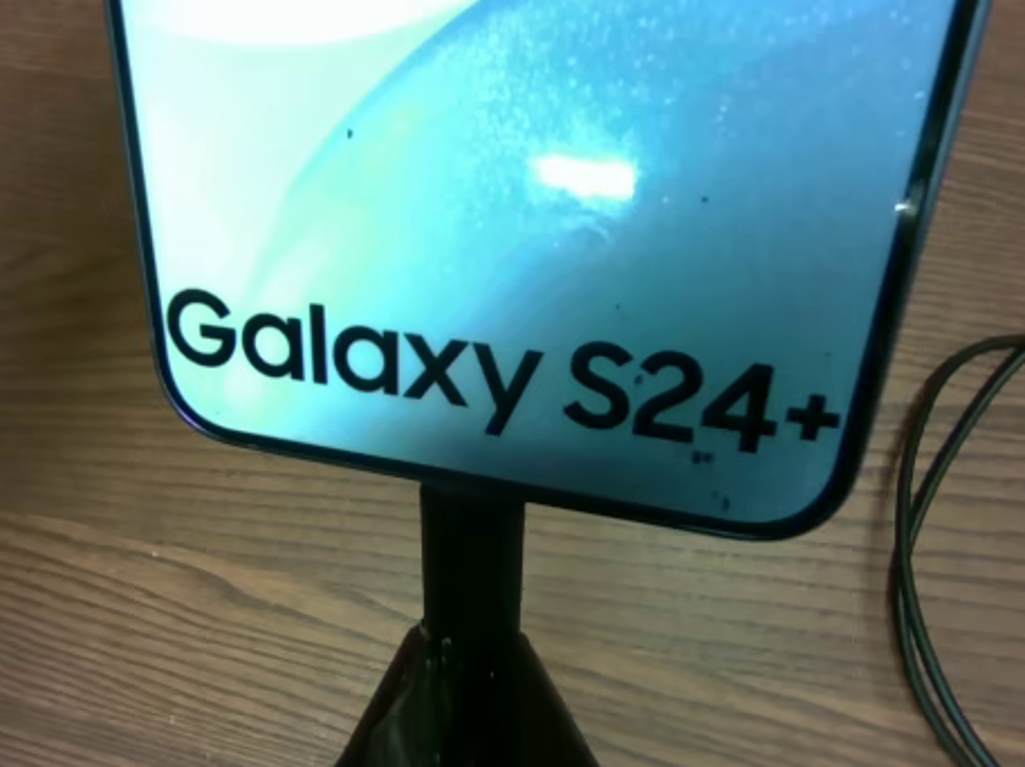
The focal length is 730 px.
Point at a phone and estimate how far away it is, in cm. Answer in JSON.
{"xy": [534, 220], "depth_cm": 6.3}
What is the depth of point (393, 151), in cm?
6.4
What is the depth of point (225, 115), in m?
0.07
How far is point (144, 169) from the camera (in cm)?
7.1
